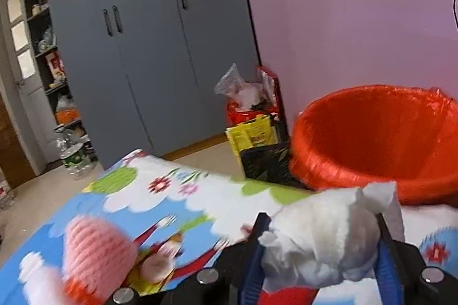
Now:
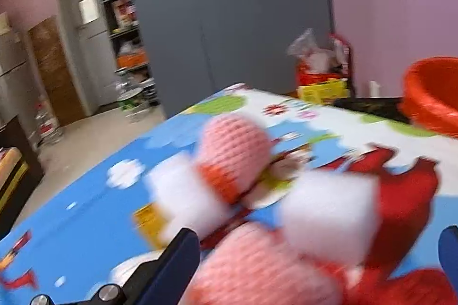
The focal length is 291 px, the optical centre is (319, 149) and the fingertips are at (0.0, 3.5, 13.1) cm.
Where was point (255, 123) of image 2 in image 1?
[114, 221]
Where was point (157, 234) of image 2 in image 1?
out of view
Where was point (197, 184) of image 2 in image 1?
[59, 301]
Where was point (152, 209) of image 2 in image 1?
out of view
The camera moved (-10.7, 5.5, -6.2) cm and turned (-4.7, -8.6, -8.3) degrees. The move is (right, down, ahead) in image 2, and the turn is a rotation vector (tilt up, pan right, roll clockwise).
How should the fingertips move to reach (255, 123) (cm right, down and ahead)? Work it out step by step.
Match in image 1: (114, 221)
Lens distortion: too large to triangulate
Depth ~ 31.5 cm
Right of the camera ~ -7.1 cm
Down from the camera ~ -2.8 cm
From the fingertips = (right, down, depth) - fingertips = (-7.1, -2.8, 31.5) - (0.0, 3.5, 13.1) = (-7.1, -6.3, 18.4) cm
Between the fingers? no
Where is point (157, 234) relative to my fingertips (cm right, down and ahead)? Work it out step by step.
Match in image 1: out of view, so can't triangulate
Depth ~ 21.2 cm
Right of the camera ~ -13.7 cm
Down from the camera ~ 7.2 cm
From the fingertips = (right, down, depth) - fingertips = (-13.7, 7.2, 21.2) - (0.0, 3.5, 13.1) = (-13.7, 3.7, 8.1) cm
Between the fingers? no
